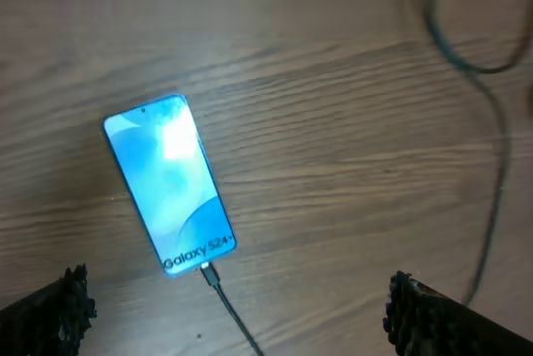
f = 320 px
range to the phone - 11.1 inches
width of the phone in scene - 2.9 inches
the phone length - 6.1 inches
